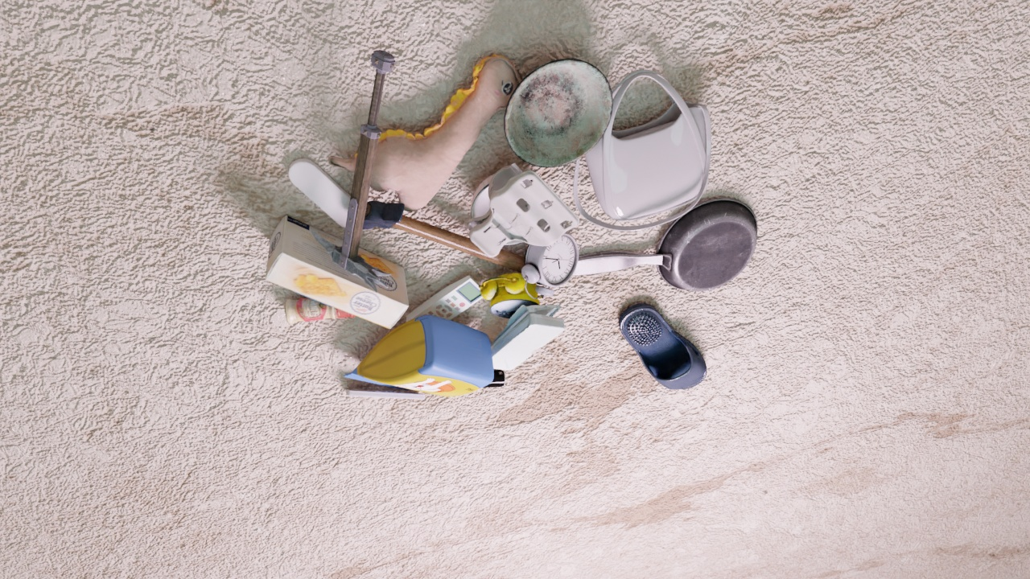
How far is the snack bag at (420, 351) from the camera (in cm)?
124.8
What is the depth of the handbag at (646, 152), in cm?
108.3
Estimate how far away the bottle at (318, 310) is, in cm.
118.5
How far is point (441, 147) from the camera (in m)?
0.988
